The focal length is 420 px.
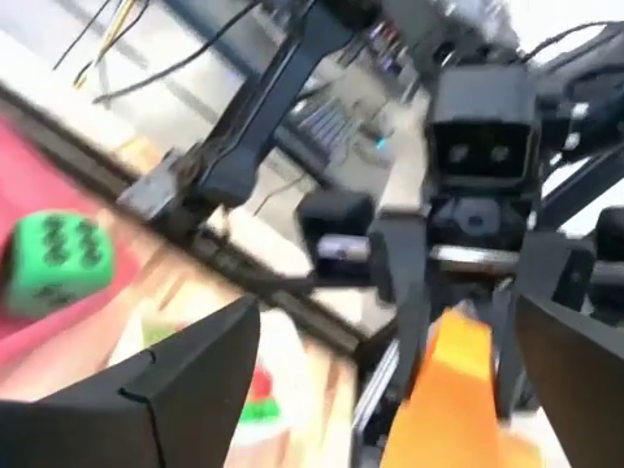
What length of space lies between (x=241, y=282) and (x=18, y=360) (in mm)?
286

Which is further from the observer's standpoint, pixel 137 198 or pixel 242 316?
pixel 137 198

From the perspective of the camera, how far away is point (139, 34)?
116.56 inches

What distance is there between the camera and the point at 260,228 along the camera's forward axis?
779 millimetres

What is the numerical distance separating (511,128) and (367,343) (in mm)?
563

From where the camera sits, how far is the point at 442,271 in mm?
214

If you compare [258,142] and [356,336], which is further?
[356,336]

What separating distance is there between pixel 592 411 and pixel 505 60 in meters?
0.24

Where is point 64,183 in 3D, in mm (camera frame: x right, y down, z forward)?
(-278, -57, 502)

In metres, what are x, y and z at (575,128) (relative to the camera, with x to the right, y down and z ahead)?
(0.147, -0.059, 0.222)

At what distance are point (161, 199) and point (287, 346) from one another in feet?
0.94

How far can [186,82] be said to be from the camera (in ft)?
9.79

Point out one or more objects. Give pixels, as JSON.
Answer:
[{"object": "orange brick", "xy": [453, 382]}]

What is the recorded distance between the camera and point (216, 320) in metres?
0.09

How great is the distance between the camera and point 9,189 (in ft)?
1.42

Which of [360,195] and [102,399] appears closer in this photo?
[102,399]

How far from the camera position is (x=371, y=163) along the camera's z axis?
1.25m

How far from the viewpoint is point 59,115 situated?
2.117ft
